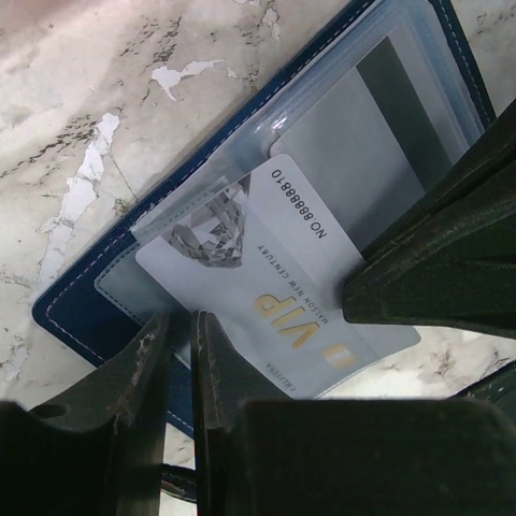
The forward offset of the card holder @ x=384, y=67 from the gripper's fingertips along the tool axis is 2 inches.
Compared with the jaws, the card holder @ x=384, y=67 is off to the right.
